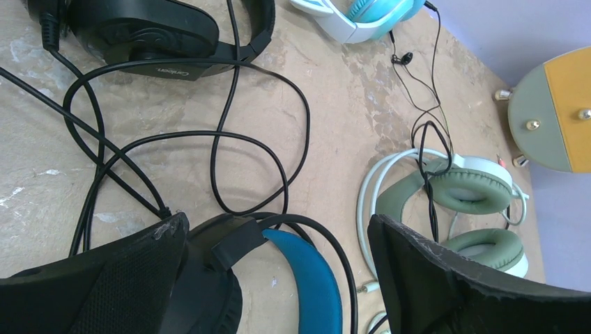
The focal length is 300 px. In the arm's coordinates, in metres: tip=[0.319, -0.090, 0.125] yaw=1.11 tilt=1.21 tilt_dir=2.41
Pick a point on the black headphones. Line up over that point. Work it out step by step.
Black headphones: pixel (128, 30)
Where the gripper would land: (250, 226)
Offset right in the image ≈ -0.078 m
Offset up in the image ≈ 0.106 m
Image right, in the arm's axes = (cos(yaw), sin(yaw)) = (cos(1.11), sin(1.11)) = (0.445, 0.896)
Image up, in the arm's axes = (-sin(yaw), cos(yaw)) = (-0.896, 0.445)
Move = offset right · image right + offset up · image up = -0.078 · (0.445, 0.896) + 0.106 · (-0.896, 0.445) = (-0.130, -0.023) m
New position = tip + move = (0.319, -0.090) + (-0.130, -0.023) = (0.189, -0.113) m
Length of the move = √((-0.130)² + (-0.023)²) = 0.132 m
Already lined up (within 0.02 m)? 0.132 ≥ 0.02, so no
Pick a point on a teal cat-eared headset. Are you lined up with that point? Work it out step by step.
Teal cat-eared headset: pixel (474, 189)
Where the gripper would land: (250, 226)
Offset right in the image ≈ 0.313 m
Offset up in the image ≈ 0.065 m
Image right, in the arm's axes = (cos(yaw), sin(yaw)) = (cos(1.11), sin(1.11)) = (0.445, 0.896)
Image up, in the arm's axes = (-sin(yaw), cos(yaw)) = (-0.896, 0.445)
Move = offset right · image right + offset up · image up = 0.313 · (0.445, 0.896) + 0.065 · (-0.896, 0.445) = (0.081, 0.309) m
New position = tip + move = (0.319, -0.090) + (0.081, 0.309) = (0.400, 0.219) m
Length of the move = √(0.081² + 0.309²) = 0.319 m
Lined up (within 0.02 m)? 0.319 ≥ 0.02, so no
